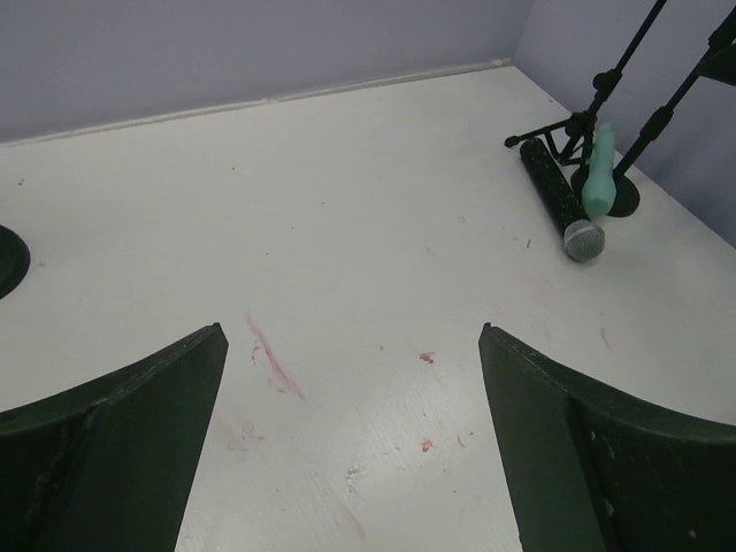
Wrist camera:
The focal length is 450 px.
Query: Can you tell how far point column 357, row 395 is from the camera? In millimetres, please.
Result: 440 mm.
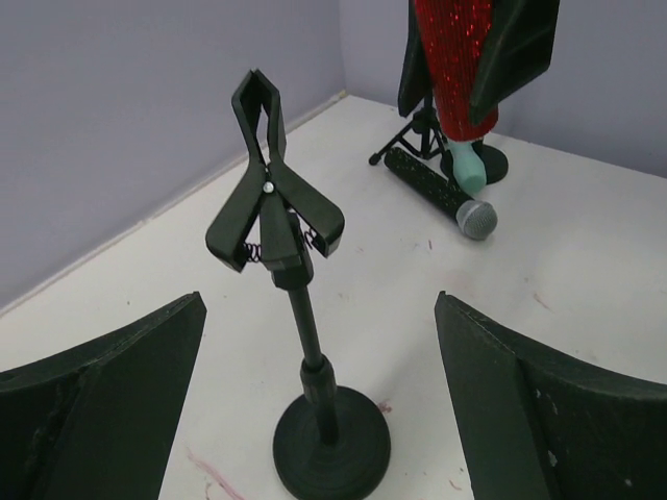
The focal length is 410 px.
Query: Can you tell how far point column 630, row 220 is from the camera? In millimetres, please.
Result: 564 mm.
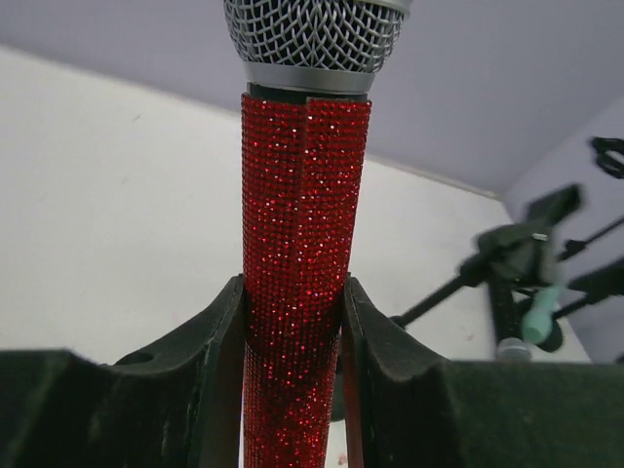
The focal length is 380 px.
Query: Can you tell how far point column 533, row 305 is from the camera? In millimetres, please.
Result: 674 mm.
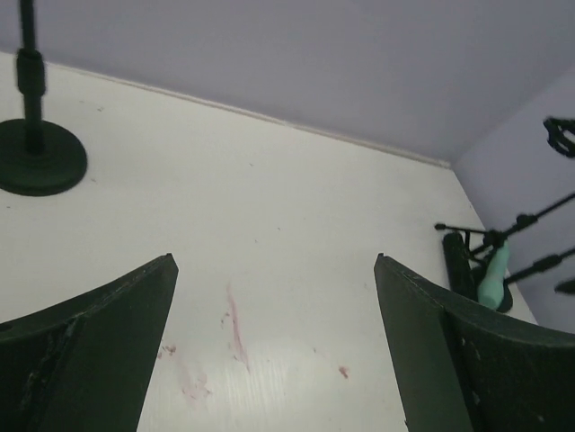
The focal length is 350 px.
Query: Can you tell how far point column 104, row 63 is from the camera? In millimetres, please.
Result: 543 mm.
